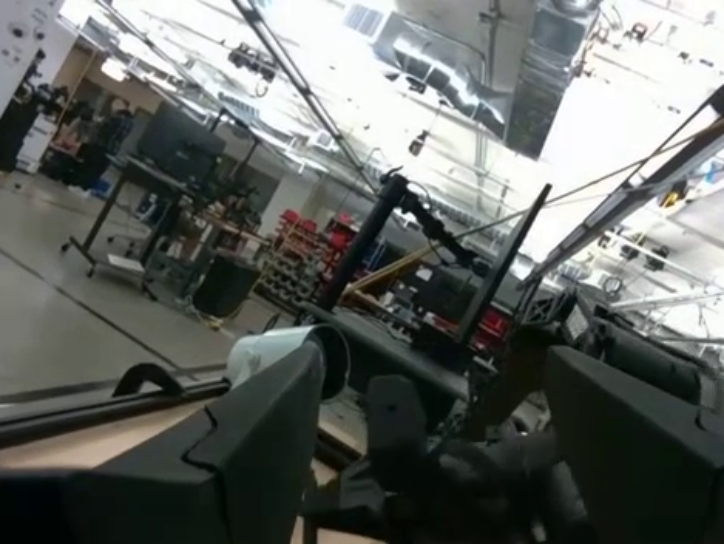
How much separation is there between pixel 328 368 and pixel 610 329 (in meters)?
0.48

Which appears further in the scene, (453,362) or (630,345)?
(453,362)

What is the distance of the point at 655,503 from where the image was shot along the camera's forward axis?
0.219 ft

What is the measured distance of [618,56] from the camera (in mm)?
2970

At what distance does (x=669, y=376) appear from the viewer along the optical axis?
0.28 metres

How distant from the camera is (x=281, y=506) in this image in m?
0.08

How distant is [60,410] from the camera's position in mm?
505

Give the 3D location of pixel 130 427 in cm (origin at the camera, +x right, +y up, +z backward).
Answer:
(-25.8, -17.4, -56.9)

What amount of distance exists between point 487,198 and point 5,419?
465.2 cm

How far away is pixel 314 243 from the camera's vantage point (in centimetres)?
470.1

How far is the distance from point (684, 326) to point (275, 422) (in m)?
5.16

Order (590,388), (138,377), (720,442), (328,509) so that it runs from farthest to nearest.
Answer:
(138,377) → (328,509) → (590,388) → (720,442)

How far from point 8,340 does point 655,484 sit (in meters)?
2.96

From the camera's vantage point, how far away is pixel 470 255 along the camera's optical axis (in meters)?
1.37

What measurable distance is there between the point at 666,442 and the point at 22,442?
1.756ft

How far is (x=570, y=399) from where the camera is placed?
0.09 metres

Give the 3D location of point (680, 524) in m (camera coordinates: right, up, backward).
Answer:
(0.041, -0.033, -0.061)

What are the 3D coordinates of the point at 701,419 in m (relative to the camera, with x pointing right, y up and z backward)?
(0.049, -0.021, -0.068)

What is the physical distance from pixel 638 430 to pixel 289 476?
55 millimetres

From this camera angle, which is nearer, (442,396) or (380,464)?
(380,464)

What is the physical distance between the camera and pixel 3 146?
15.425 ft

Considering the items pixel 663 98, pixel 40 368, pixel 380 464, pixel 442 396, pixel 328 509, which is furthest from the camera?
pixel 663 98

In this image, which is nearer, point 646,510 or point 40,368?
point 646,510
